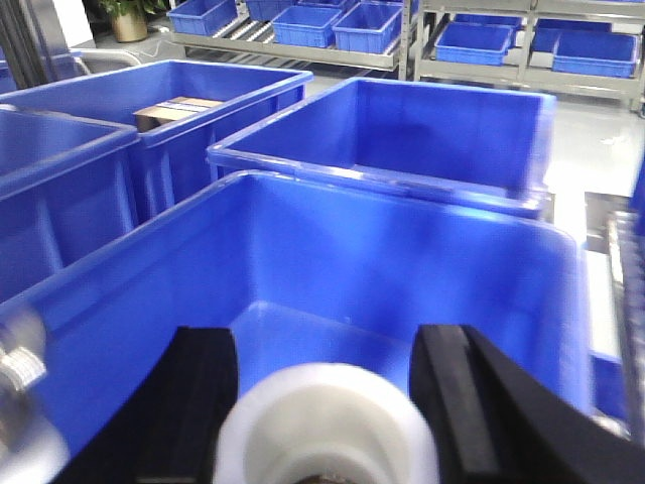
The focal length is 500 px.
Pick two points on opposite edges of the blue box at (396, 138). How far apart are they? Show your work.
True size ≈ 34.6 cm
Endpoints: (262, 122), (549, 157)
Size in pixels = sqrt((549 - 262)^2 + (157 - 122)^2) = 289 px
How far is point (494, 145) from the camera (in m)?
0.849
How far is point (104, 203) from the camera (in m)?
0.554
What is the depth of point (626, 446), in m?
0.067
